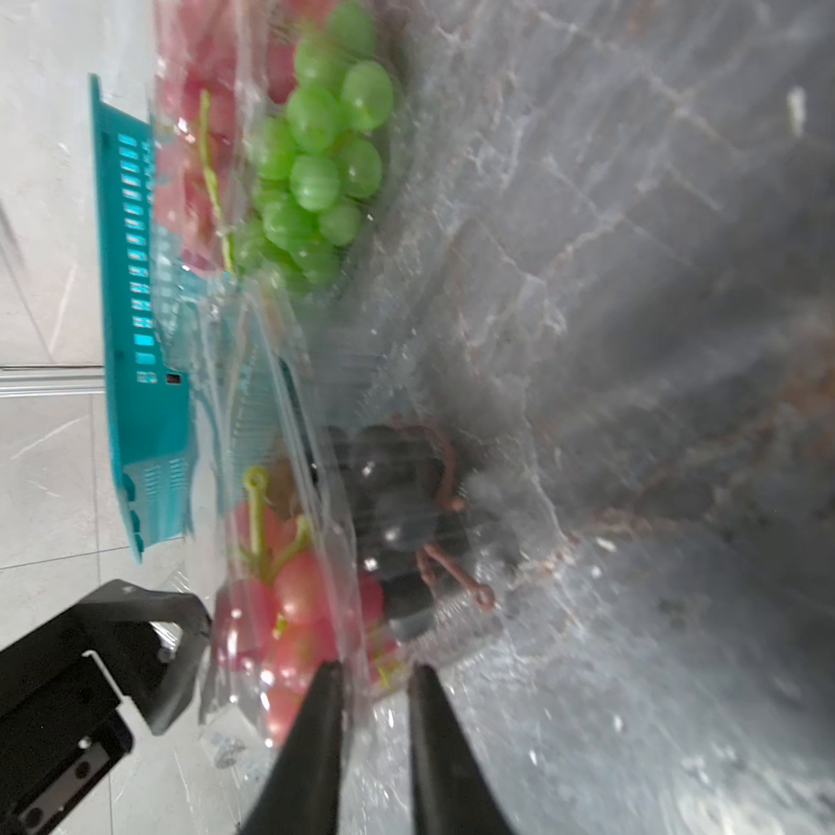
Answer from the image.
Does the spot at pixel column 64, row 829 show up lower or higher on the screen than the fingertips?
lower

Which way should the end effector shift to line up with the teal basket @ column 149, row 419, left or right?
left

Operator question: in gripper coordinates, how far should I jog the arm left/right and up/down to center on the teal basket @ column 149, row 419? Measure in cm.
left: 12.5cm, down: 2.4cm

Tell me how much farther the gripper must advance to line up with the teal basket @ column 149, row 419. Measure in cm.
15.9cm

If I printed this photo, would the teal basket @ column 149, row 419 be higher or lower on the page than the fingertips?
higher

